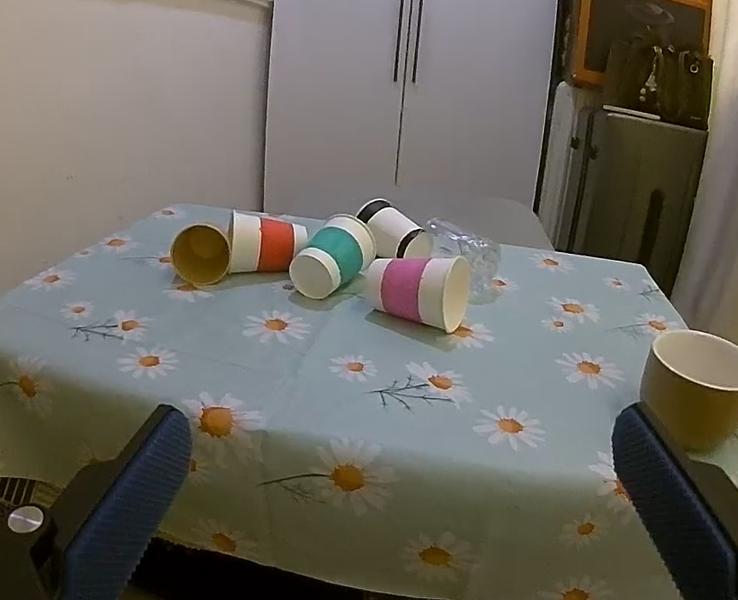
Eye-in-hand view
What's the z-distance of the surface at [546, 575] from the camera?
35.9 cm

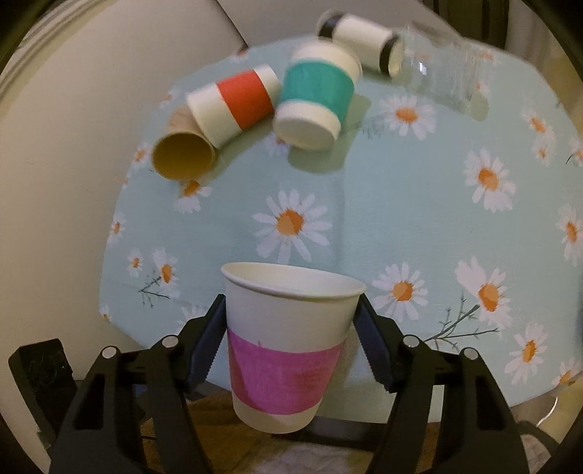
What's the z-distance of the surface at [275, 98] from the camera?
19.3 cm

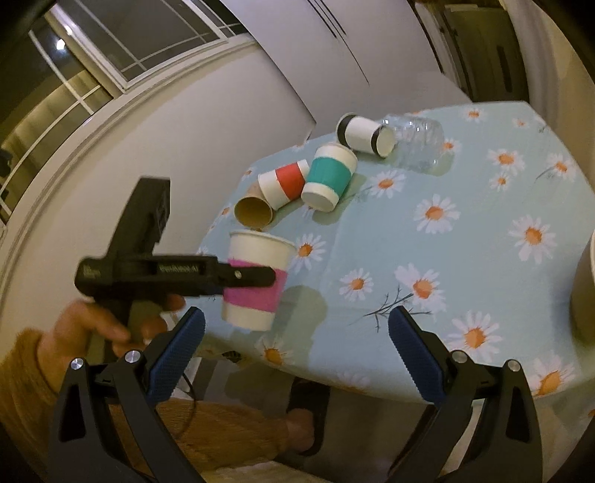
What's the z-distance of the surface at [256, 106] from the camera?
113.8 cm

